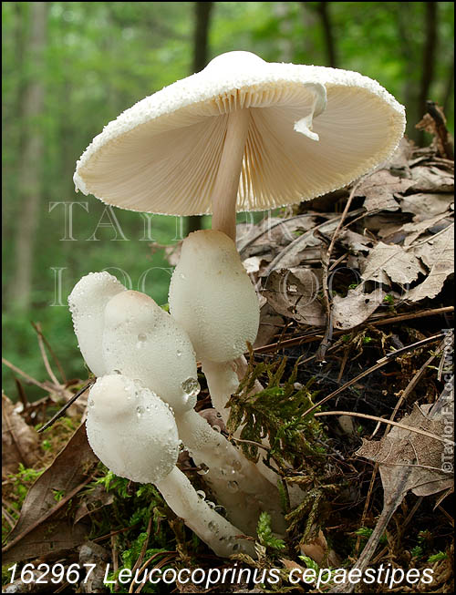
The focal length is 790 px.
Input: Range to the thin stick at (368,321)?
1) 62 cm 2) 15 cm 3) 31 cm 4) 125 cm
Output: 2
